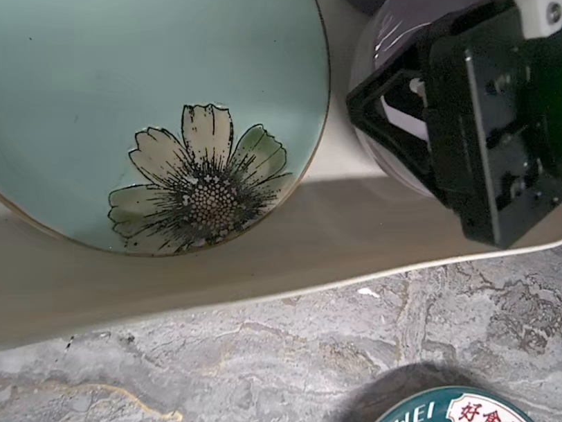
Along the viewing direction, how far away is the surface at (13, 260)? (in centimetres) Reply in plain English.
Maybe 21.8 cm.
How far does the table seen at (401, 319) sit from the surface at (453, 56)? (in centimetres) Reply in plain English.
Estimated: 17.5 cm.
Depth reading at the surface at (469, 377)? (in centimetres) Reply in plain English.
That's 29.9 cm.
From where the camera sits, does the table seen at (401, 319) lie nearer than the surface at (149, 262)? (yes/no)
no
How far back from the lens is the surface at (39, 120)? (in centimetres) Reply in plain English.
Close to 22.4 cm.
